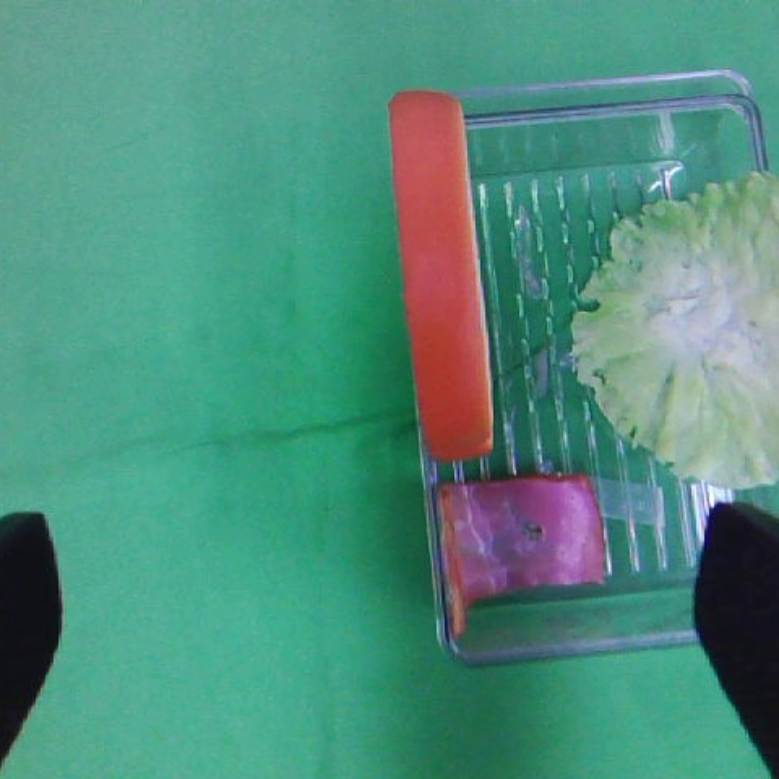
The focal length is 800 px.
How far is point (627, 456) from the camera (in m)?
0.324
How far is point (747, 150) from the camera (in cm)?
29.9
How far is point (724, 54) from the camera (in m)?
0.345
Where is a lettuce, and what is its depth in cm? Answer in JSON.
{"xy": [713, 356], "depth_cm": 30.8}
